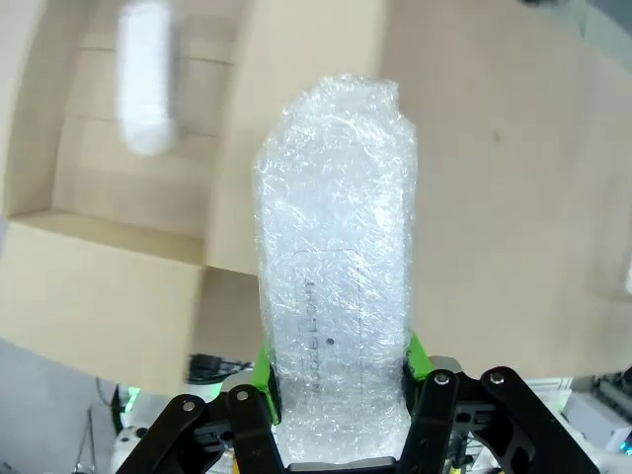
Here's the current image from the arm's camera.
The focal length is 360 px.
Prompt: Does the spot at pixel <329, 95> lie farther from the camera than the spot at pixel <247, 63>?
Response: no

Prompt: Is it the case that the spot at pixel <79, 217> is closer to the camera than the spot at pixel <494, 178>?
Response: yes

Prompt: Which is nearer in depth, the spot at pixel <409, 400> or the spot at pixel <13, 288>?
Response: the spot at pixel <409, 400>

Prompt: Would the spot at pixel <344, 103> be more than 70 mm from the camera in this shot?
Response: yes

